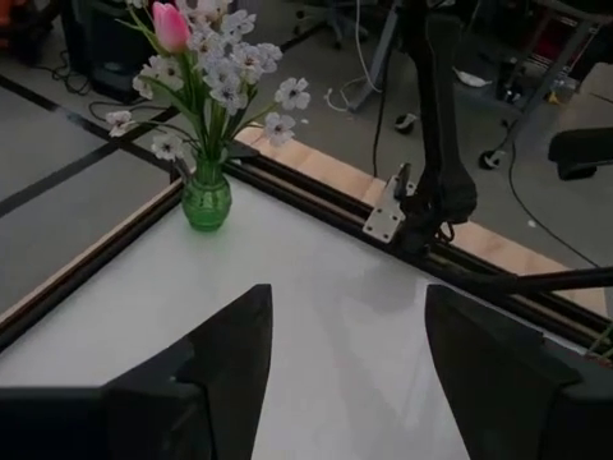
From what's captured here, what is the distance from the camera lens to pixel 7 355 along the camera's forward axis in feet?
1.517

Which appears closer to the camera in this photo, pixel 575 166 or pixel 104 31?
pixel 575 166

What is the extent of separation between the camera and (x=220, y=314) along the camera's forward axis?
85 mm

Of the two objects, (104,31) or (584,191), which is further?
(584,191)

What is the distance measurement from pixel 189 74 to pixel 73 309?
32.0cm

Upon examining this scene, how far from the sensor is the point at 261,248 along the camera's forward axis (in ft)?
2.133

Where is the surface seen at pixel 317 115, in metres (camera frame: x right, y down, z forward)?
(0.071, -0.738, 2.679)

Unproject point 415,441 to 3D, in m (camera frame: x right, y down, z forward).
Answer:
(0.130, 0.252, 0.486)

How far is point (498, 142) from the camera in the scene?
292.2 cm

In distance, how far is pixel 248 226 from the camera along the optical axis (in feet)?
2.216

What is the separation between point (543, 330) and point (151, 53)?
7.877ft

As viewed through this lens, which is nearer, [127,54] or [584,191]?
[127,54]

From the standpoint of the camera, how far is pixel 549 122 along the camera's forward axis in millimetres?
3357

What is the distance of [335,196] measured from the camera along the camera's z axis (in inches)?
29.60

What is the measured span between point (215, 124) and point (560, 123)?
147.04 inches

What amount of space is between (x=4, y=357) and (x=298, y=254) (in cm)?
39.1

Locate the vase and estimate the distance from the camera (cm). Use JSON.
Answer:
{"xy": [207, 198], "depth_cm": 60.6}

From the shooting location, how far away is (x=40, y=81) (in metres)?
2.303
